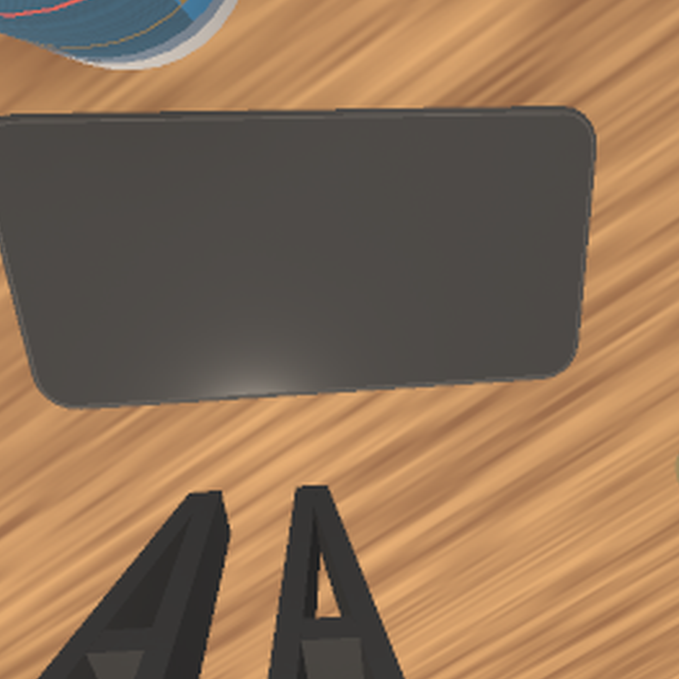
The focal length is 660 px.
Of the point at (662, 453) and the point at (602, 130), the one nearer the lens is the point at (602, 130).
Looking through the camera, the phone seen at (290, 249) is about 6.9 inches away.
Taking depth into account, the phone seen at (290, 249) and the point at (225, 282) are 0.7 inches apart.
The point at (623, 24) appears at a camera distance of 6.8 inches.
Of the point at (63, 24) and the point at (251, 60), the more remote from the camera is the point at (251, 60).
The camera sees the point at (194, 608) at a depth of 3.1 inches.
